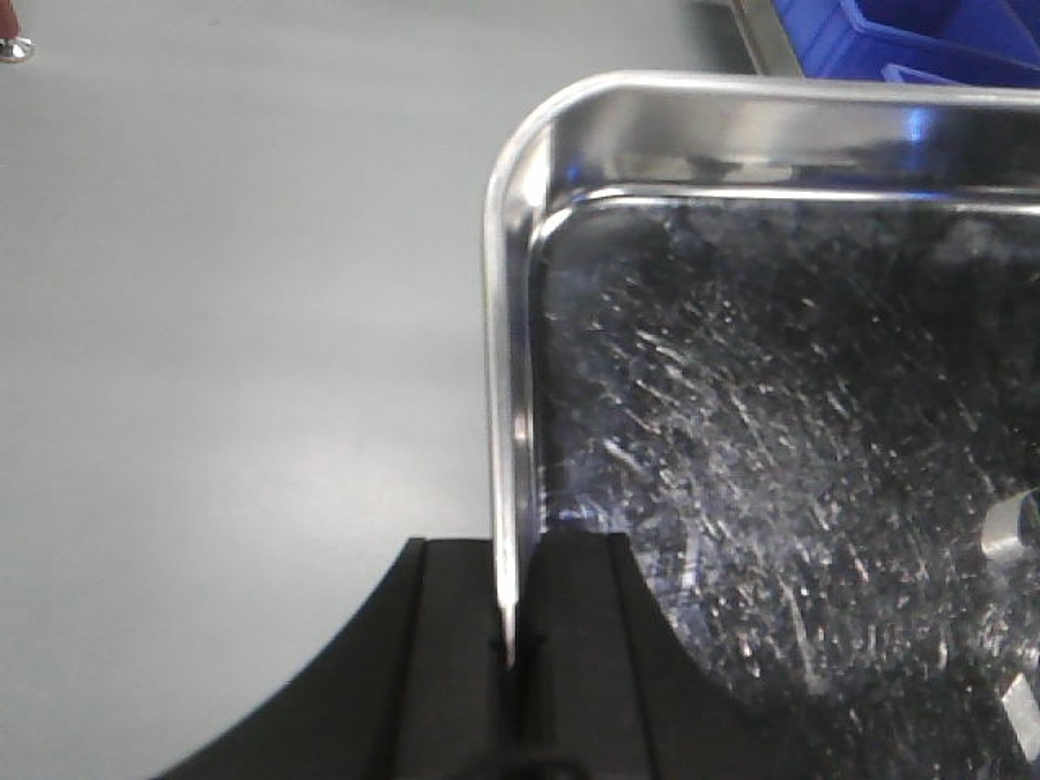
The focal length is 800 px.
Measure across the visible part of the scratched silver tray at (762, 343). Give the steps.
Real size ≈ 14.0 cm
Edge pixels: (762, 80), (762, 714)
Apparent size = 714 - 80 = 634 px
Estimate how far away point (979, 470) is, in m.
0.199
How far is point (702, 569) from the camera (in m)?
0.178
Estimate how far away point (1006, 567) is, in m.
0.188
